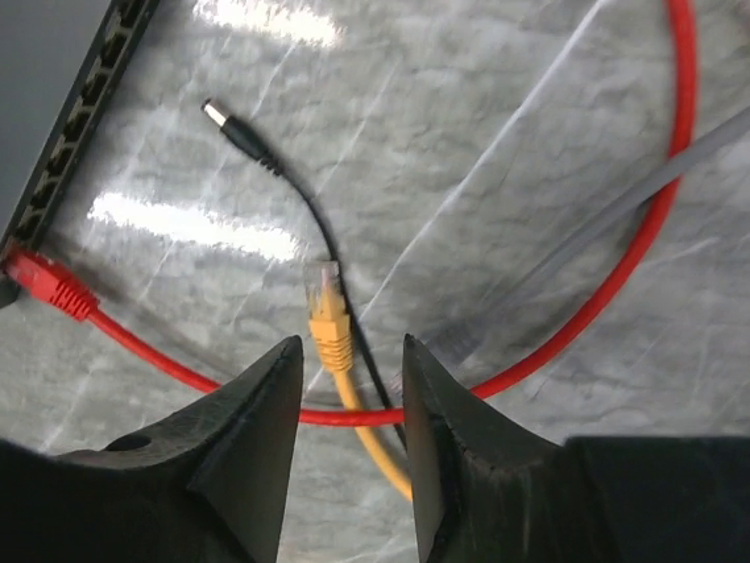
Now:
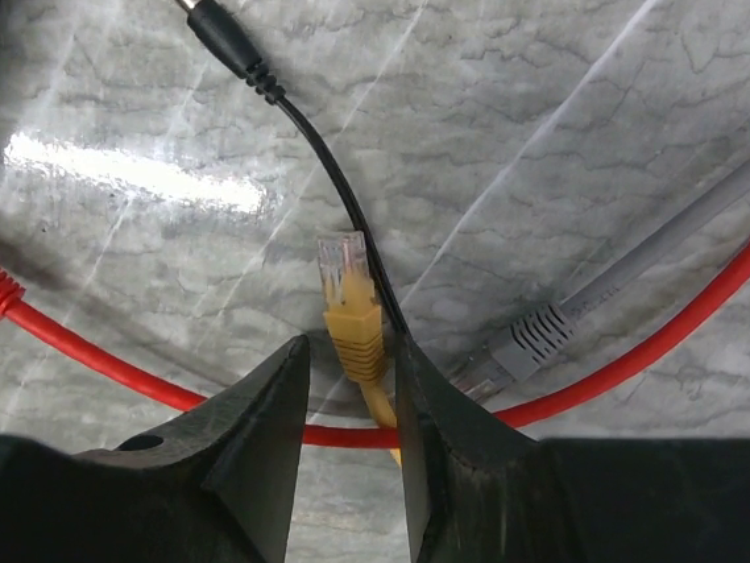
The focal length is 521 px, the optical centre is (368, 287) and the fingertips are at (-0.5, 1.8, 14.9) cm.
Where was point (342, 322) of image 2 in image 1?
[321, 326]
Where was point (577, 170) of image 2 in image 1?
[478, 224]
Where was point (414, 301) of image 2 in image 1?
[369, 316]
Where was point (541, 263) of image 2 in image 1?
[458, 290]
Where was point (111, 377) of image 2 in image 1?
[155, 366]
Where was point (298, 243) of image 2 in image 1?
[286, 272]
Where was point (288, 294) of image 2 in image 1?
[279, 309]
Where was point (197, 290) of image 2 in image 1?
[216, 305]
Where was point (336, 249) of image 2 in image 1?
[317, 273]
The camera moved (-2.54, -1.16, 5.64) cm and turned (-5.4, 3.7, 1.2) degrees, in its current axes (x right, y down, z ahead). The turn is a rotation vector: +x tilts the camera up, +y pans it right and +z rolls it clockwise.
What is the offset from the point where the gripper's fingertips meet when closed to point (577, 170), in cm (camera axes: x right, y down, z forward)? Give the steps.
Match in image 1: (478, 224)
Lens distortion: small
With the camera's turn undone = (478, 224) rotated by (5.4, -3.7, -1.2) degrees = (443, 172)
Parallax in x = 443 - 577 = -134 px
Pixels from centre = 443 - 368 = 75 px
Depth = (focal length · move right - pixels from centre · move ahead) / parallax = (521 · (-2.54) - 75 · 5.64) / (-134) = (-1323.34 - 423) / (-134) = -1746.34 / (-134) = 13.0 cm
Right of the camera = (x - centre x) · depth / focal length = (577 - 368) · 13.0 / 521 = 5.2 cm
Down from the camera = (y - centre y) · depth / focal length = (170 - 287) · 13.0 / 521 = -2.9 cm
Offset = (right, down, depth) - fingertips = (5.2, -2.9, 13.0) - (-0.5, 1.8, 14.9) = (5.7, -4.7, -1.9) cm
Would closing now pinch that exact spot? no
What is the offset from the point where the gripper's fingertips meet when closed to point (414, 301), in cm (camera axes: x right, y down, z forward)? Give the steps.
Match in image 1: (369, 316)
Lens distortion: small
With the camera's turn undone = (369, 316) rotated by (5.4, -3.7, -1.2) degrees = (335, 267)
Parallax in x = 335 - 414 = -79 px
Pixels from centre = 335 - 368 = -33 px
Depth = (focal length · move right - pixels from centre · move ahead) / parallax = (521 · (-2.54) - (-33) · 5.64) / (-79) = (-1323.34 - (-186.12)) / (-79) = -1137.22 / (-79) = 14.4 cm
Right of the camera = (x - centre x) · depth / focal length = (414 - 368) · 14.4 / 521 = 1.3 cm
Down from the camera = (y - centre y) · depth / focal length = (301 - 287) · 14.4 / 521 = 0.4 cm
Offset = (right, down, depth) - fingertips = (1.3, 0.4, 14.4) - (-0.5, 1.8, 14.9) = (1.8, -1.4, -0.5) cm
Would closing now pinch that exact spot? maybe
